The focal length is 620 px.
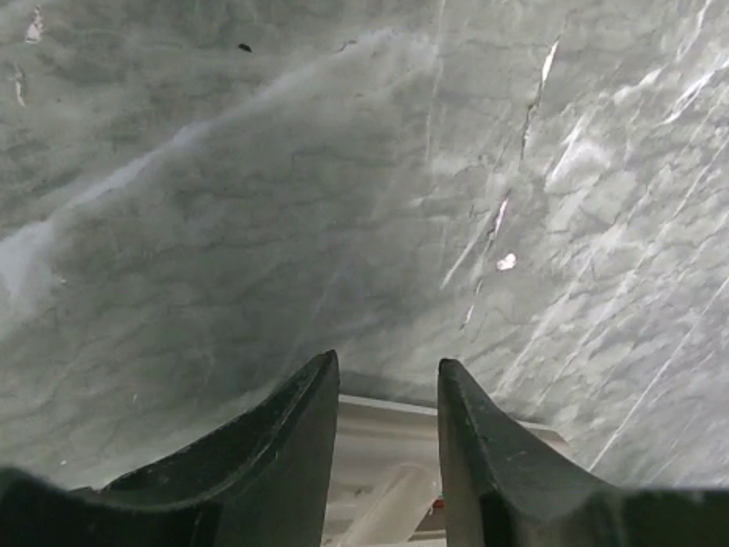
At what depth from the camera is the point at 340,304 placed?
0.154 meters

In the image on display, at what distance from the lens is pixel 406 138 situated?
0.139 metres

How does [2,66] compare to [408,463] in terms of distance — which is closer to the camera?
[2,66]

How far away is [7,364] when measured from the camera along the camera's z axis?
11.9cm

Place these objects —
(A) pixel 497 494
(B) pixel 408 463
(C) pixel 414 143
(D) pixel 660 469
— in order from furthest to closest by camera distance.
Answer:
(D) pixel 660 469 > (B) pixel 408 463 > (C) pixel 414 143 > (A) pixel 497 494

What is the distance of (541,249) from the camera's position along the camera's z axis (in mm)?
182

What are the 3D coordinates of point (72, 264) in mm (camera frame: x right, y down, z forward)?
(-53, -2, 116)

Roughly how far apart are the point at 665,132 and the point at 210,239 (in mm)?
141

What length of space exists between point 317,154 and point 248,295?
0.035 metres

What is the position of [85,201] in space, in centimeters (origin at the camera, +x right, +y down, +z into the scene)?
(-4.9, -1.3, 11.2)

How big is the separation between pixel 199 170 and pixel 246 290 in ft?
0.099

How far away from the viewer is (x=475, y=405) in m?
0.108

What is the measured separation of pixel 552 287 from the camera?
0.638 feet

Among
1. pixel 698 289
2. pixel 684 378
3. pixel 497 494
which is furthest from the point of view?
pixel 684 378

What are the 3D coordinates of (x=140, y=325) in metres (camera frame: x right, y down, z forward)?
(-0.046, 0.011, 0.129)

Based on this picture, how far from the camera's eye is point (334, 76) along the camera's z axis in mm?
123

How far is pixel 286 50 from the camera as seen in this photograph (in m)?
0.116

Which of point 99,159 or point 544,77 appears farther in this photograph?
point 544,77

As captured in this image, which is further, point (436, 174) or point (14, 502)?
point (436, 174)

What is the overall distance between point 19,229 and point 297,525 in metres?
0.070

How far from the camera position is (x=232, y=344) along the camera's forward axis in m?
0.143

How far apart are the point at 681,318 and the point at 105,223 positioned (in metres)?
0.231
